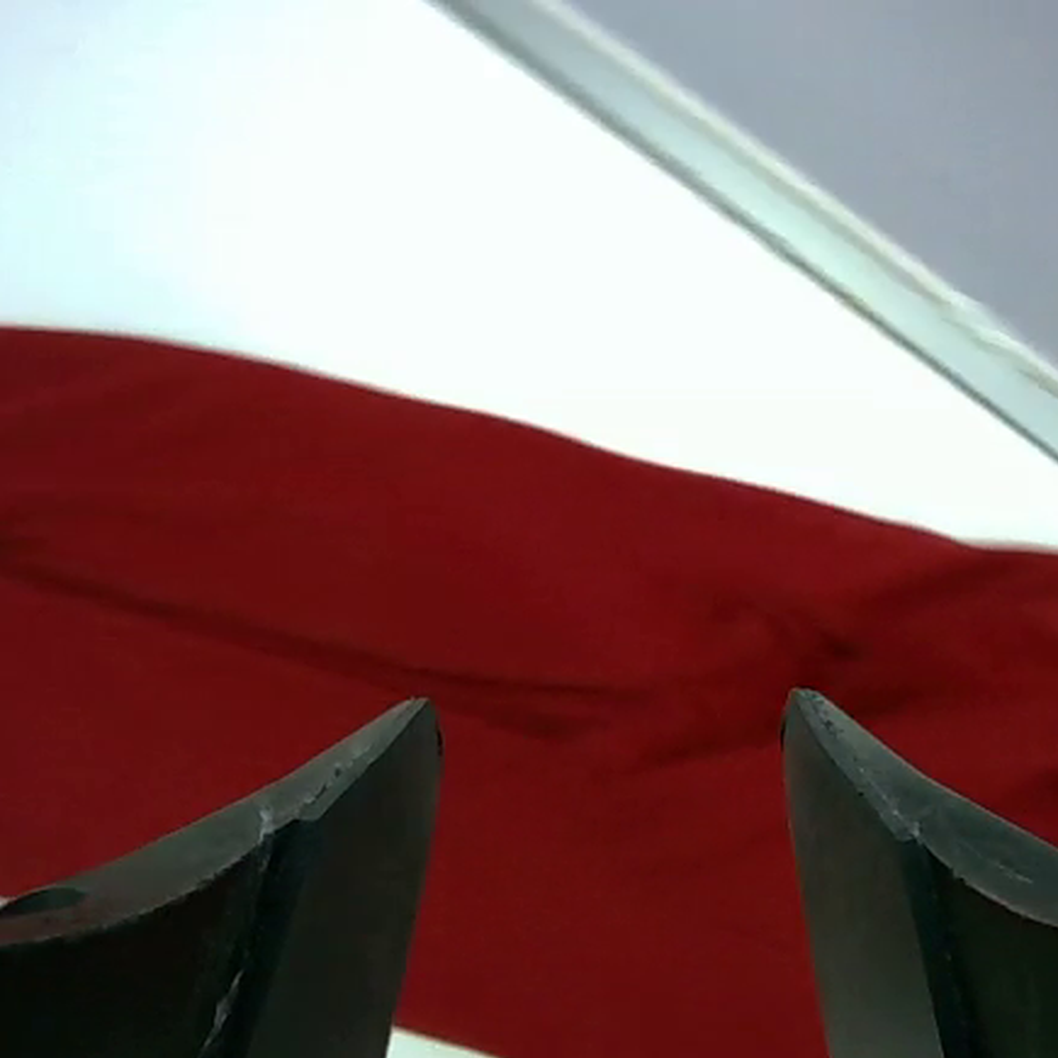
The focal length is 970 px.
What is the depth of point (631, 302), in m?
0.415
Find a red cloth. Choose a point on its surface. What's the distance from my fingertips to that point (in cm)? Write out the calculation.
Where the fingertips would meet: at (610, 715), depth ≈ 14.9 cm
Red cloth: at (156, 565), depth ≈ 39.3 cm
Forward = object depth − fingertip depth = 39.3 − 14.9 = 24.4 cm
Right of the fingertips ≈ -19.5 cm
Down from the fingertips ≈ -3.0 cm
Straight-line distance = √(forward² + right² + down²) = √(24.4² + (-19.5)² + (-3.0)²) = 31.4 cm
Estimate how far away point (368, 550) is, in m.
0.387
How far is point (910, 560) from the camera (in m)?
0.367
